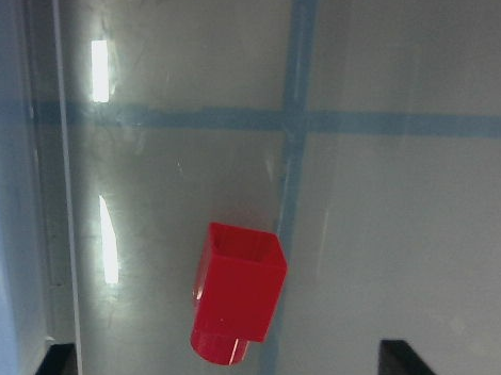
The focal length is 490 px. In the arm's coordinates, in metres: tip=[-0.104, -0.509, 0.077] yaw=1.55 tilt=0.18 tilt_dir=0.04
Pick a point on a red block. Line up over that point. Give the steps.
Red block: at (239, 291)
Where the gripper would land: (216, 293)
Offset right in the picture ~ 0.009 m
Offset up in the picture ~ 0.001 m
Picture right, in the arm's axes = (cos(yaw), sin(yaw)) = (cos(1.55), sin(1.55)) = (0.021, 1.000)
Picture up, in the arm's axes = (-sin(yaw), cos(yaw)) = (-1.000, 0.021)
Move = offset right * picture right + offset up * picture up = 0.009 * (0.021, 1.000) + 0.001 * (-1.000, 0.021) = (-0.001, 0.009) m
Target = tip + move = (-0.104, -0.509) + (-0.001, 0.009) = (-0.105, -0.500) m
Length of the move = sqrt((-0.001)**2 + 0.009**2) = 0.009 m
Lined up before moving (within 0.02 m)? 0.009 < 0.02, so yes
